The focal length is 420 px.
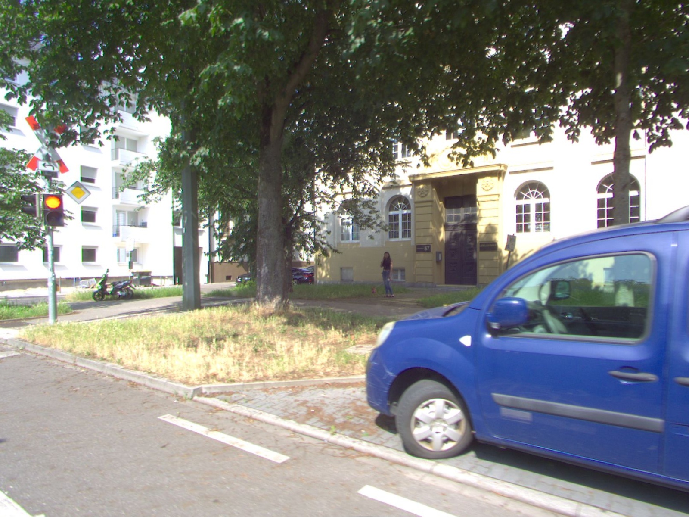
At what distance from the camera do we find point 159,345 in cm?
719

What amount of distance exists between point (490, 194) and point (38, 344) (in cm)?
1682

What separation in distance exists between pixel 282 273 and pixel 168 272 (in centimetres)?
2655

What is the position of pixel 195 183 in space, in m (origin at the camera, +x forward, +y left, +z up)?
(12.43, 4.28, 2.08)

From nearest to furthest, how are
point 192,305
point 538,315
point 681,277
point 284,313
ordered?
1. point 681,277
2. point 538,315
3. point 284,313
4. point 192,305

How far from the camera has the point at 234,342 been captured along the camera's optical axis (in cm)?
744

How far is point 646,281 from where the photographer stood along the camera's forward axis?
2767 mm

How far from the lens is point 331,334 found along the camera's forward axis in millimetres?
8054

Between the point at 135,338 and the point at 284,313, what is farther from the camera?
the point at 284,313

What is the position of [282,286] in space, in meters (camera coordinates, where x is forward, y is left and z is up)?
(10.26, 1.49, -0.64)

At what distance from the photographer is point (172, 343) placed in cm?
721

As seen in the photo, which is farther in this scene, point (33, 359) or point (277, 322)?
point (277, 322)

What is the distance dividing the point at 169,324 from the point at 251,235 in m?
6.51

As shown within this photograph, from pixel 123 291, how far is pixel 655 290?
20.2m

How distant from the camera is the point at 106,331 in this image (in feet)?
26.4

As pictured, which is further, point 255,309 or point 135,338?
point 255,309

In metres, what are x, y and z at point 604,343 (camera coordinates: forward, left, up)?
(3.78, -2.40, -0.75)

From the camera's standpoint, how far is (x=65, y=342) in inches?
292

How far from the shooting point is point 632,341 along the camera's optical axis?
3.57 metres

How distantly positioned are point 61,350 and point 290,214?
37.1ft

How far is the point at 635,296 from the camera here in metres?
2.44

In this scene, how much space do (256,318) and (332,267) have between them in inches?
603

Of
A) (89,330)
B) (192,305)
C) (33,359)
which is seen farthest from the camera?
(192,305)
